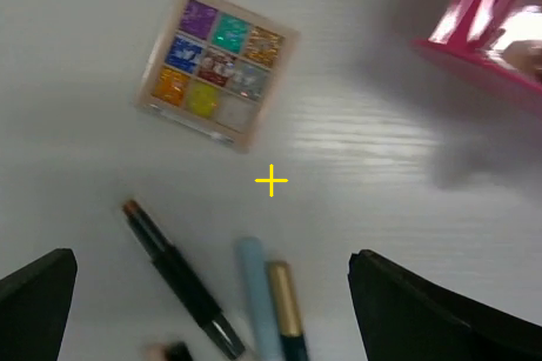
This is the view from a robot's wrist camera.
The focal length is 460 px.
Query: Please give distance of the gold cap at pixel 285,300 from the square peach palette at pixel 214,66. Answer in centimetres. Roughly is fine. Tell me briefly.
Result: roughly 14 centimeters
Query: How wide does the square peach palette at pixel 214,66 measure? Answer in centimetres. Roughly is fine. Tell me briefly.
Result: The square peach palette at pixel 214,66: about 7 centimeters.
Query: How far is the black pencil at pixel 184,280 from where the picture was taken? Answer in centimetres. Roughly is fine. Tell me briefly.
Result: It's roughly 26 centimeters from the lens.
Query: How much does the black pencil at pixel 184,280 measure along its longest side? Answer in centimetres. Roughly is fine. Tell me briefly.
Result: Roughly 11 centimeters at its longest.
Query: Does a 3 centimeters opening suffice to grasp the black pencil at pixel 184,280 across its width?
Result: yes
